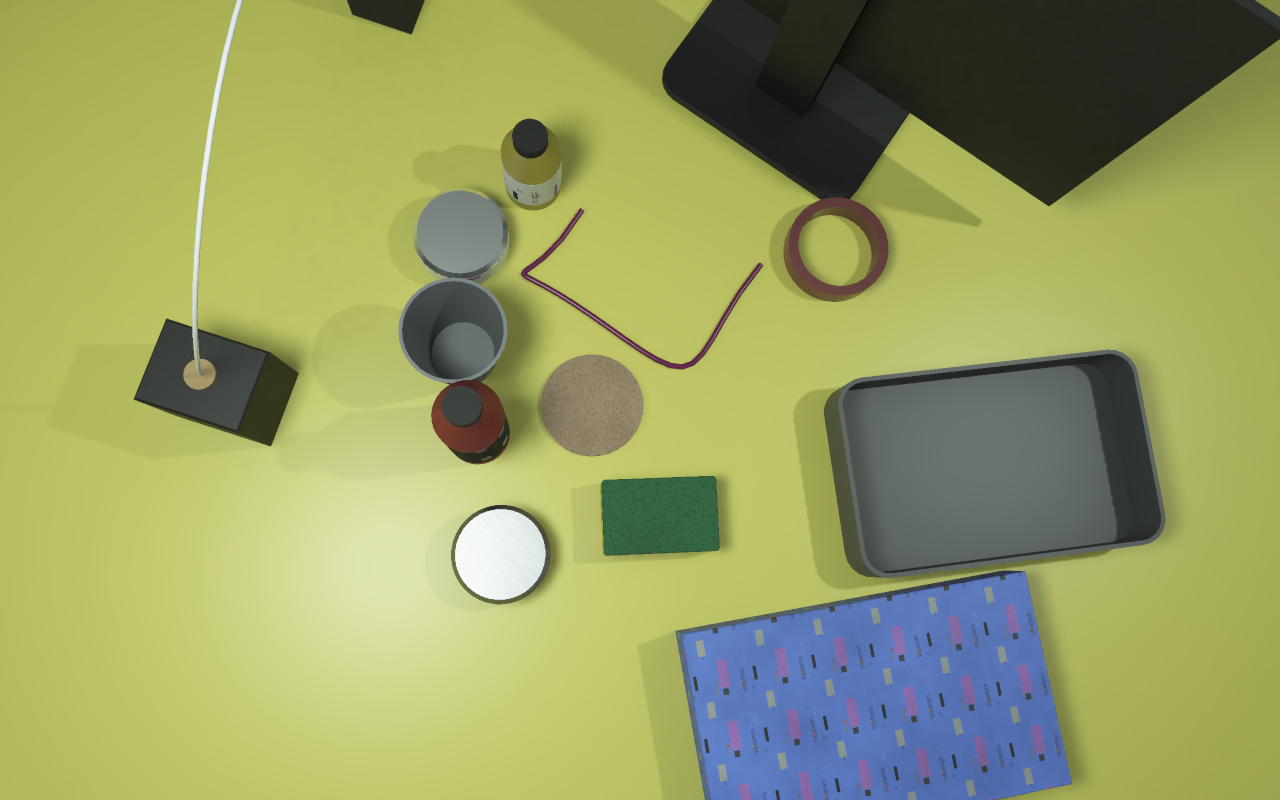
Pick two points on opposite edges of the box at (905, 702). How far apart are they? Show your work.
Physical size ≈ 31.1 cm
Edge pixels: (695, 741), (1048, 676)
Apparent size = √((1048 − 695)² + (741 − 676)²) = 359 px
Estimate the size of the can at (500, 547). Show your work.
Physical size ≈ 8.3 cm
Edge pixels: (500, 505), (500, 603)
Apparent size = 603 − 505 = 98 px
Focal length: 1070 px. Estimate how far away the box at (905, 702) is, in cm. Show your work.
Depth = focal length × physical size ÷ apparent size = 1070 × 31.1 ÷ 359 = 92.7 cm
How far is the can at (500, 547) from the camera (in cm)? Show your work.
Depth = focal length × physical size ÷ apparent size = 1070 × 8.3 ÷ 98 = 90.6 cm
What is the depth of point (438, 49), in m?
1.023
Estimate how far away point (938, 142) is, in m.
1.048
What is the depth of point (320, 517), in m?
0.950
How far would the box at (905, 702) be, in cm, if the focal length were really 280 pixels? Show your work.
Depth = focal length × physical size ÷ apparent size = 280 × 31.1 ÷ 359 = 24.3 cm
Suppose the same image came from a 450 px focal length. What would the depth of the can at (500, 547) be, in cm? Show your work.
Depth = focal length × physical size ÷ apparent size = 450 × 8.3 ÷ 98 = 38.1 cm
